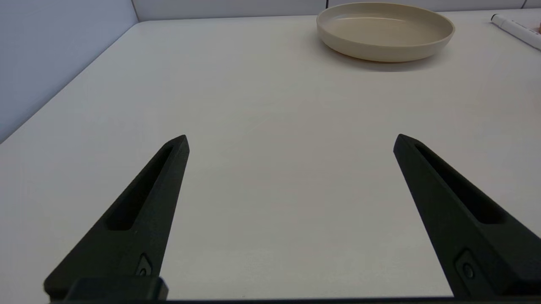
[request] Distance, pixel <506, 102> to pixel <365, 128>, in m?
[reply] 0.180 metres
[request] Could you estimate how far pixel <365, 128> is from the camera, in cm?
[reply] 29.0 centimetres
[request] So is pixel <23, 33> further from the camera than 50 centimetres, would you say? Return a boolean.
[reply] false
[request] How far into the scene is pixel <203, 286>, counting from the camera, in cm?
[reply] 17.4 centimetres
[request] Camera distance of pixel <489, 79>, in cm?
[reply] 35.7 centimetres
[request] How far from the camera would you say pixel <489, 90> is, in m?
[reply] 0.336 metres
